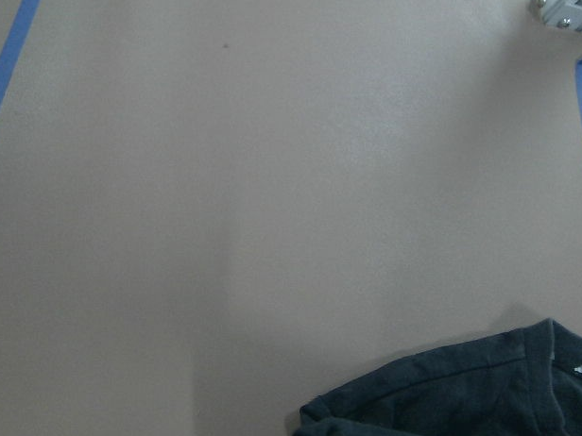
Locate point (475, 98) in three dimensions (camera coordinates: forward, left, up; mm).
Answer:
(319, -134, 87)

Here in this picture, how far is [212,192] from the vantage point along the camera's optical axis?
0.251 m

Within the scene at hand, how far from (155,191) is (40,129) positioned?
7.1 cm

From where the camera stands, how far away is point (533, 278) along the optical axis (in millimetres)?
277

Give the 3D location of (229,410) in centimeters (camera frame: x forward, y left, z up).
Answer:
(21.3, 3.0, -9.4)

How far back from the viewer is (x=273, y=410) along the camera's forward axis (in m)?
0.218

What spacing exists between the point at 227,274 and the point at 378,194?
4.17 inches

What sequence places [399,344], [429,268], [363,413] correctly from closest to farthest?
1. [363,413]
2. [399,344]
3. [429,268]

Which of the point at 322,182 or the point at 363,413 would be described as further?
the point at 322,182

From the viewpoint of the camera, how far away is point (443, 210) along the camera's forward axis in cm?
27.9

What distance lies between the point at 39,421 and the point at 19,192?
11.3 cm

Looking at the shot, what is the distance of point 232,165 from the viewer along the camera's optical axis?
0.850ft

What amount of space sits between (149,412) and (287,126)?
17.7 centimetres

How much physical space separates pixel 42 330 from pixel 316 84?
0.704 ft

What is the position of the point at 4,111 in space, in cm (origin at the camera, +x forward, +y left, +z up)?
(24.0, 15.7, 5.8)

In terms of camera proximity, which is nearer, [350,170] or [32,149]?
[32,149]

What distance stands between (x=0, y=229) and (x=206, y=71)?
14.7cm

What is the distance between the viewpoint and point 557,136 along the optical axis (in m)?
0.323

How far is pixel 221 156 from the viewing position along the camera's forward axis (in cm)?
26.0

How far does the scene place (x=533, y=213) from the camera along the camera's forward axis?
0.965 feet

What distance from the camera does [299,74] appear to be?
29.3 centimetres

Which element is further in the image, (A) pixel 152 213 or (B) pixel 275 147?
(B) pixel 275 147

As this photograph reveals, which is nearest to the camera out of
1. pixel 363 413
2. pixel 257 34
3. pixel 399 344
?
pixel 363 413
